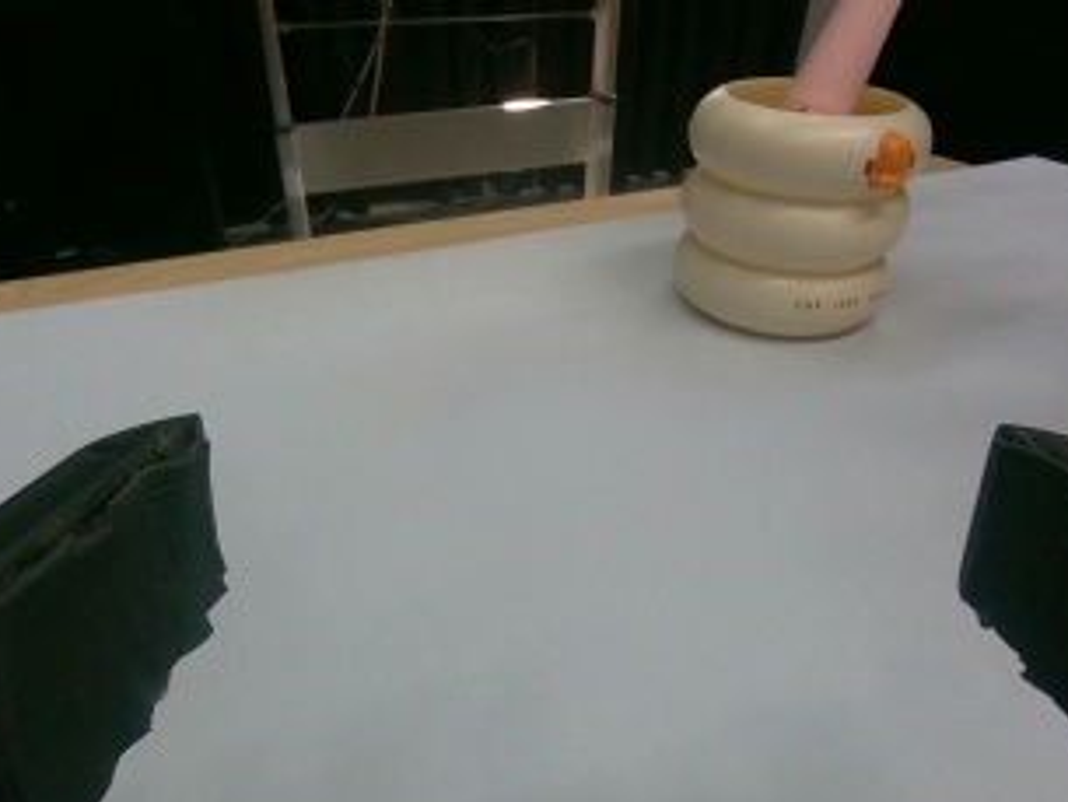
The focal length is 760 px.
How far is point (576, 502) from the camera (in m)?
0.258
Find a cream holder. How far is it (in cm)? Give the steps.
Pixel: (793, 187)
Edge pixels: (683, 195), (905, 220)
Size in pixels = √((905 − 683)² + (220 − 195)²) = 223 px
Actual size ≈ 9.6 cm
Distance from the camera = focal length × actual size ÷ size in pixels = 760 × 9.6 ÷ 223 = 32.7 cm
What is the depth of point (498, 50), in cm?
182.6
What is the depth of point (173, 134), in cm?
156.1
